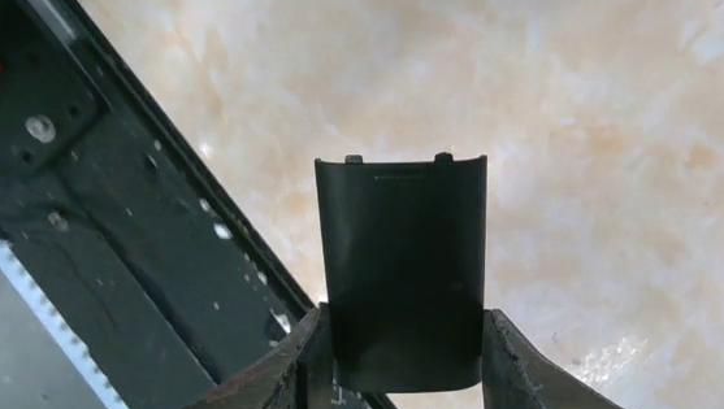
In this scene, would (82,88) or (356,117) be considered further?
(82,88)

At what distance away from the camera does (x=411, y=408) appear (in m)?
0.304

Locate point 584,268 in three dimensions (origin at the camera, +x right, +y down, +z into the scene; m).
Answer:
(0.117, 0.033, 0.283)

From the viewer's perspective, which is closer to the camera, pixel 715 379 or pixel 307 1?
pixel 715 379

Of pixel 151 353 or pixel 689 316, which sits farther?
pixel 151 353

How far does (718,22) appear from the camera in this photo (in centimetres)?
26.9

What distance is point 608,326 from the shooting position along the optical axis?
27.9 cm

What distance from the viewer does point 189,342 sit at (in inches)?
13.10

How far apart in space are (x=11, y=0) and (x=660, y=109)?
0.370 meters

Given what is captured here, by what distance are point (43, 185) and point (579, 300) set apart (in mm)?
314

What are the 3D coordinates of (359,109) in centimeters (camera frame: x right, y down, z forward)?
(0.0, -5.1, 31.4)

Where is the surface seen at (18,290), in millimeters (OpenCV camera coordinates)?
(-205, 52, 358)

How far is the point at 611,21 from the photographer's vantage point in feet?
0.924

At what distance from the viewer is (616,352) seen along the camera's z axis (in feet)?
0.911

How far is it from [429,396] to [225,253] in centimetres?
14.0

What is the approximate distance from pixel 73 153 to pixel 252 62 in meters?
0.121

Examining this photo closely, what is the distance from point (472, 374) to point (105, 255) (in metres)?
0.268

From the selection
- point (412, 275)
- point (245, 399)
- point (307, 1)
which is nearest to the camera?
point (245, 399)

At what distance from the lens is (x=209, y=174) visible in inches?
13.19

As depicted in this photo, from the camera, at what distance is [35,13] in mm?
357

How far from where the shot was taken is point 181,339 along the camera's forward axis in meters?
0.330

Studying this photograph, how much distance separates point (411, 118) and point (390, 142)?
0.055 feet

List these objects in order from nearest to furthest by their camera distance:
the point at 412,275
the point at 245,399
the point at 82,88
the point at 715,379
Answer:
the point at 245,399 → the point at 412,275 → the point at 715,379 → the point at 82,88
